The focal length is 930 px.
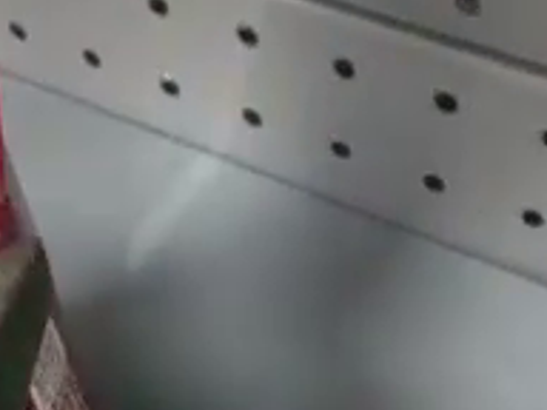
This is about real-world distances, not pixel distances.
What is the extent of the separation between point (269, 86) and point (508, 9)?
6.6 centimetres

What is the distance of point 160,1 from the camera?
23.0 cm

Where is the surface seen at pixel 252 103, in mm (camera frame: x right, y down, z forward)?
(-5, -24, 232)

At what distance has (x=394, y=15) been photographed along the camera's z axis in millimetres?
193

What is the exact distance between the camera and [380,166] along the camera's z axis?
0.727 feet

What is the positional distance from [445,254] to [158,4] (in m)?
0.091

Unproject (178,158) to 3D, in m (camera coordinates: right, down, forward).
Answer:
(-0.025, -0.012, 0.260)

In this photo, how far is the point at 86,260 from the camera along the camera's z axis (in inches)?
10.05

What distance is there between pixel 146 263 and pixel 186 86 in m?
0.048

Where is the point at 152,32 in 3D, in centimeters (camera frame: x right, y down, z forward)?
(-2.9, -4.1, 23.4)

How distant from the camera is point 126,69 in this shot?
250mm

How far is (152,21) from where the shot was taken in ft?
0.761

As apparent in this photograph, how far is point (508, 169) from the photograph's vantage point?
0.202 meters

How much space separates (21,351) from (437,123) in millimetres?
120

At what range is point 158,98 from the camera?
0.250 metres

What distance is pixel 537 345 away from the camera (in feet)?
0.713
